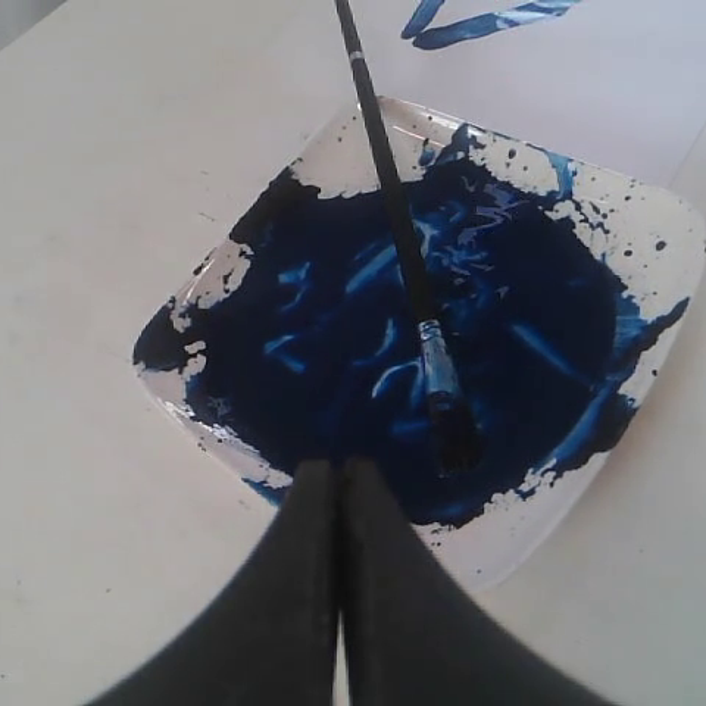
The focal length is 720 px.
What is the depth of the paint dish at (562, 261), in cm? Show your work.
Real span ≈ 23.5 cm
Edges: (225, 241), (632, 416)
Apparent span = √((632 − 225)² + (416 − 241)²) = 443 px
Distance from the camera = focal length × real span / apparent span = 720 × 23.5 / 443 = 38.2 cm
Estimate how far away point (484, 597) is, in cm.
30.5
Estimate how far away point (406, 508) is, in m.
0.329
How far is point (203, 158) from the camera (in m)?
0.489
